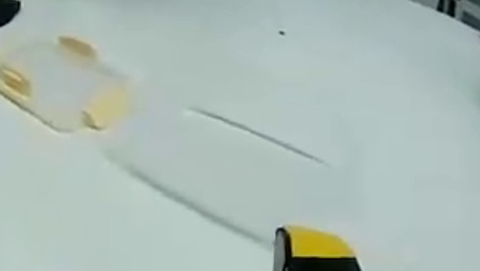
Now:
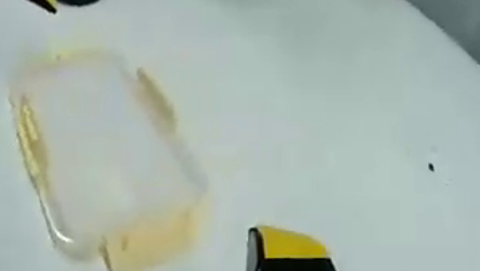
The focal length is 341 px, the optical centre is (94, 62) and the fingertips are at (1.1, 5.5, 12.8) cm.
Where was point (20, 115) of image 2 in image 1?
out of view
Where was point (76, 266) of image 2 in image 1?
[71, 134]
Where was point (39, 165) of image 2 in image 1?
[26, 95]
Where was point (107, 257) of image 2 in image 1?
[86, 123]
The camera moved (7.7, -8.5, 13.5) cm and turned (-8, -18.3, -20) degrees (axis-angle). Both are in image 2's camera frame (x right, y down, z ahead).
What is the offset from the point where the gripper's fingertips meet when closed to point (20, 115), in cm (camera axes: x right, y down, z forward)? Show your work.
In image 1: out of view, so can't triangulate
Depth ≈ 23.9 cm
Right of the camera ≈ -5.4 cm
Down from the camera ≈ 3.8 cm
From the fingertips = (right, down, depth) - fingertips = (-5.4, 3.8, 23.9) - (1.1, 5.5, 12.8) = (-6.5, -1.7, 11.1) cm
Between the fingers? no
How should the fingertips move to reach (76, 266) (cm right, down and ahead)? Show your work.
In image 1: (71, 134)
Lens distortion: too large to triangulate
Depth ≈ 17.1 cm
Right of the camera ≈ -1.1 cm
Down from the camera ≈ 11.8 cm
From the fingertips = (right, down, depth) - fingertips = (-1.1, 11.8, 17.1) - (1.1, 5.5, 12.8) = (-2.2, 6.3, 4.3) cm
Between the fingers? no
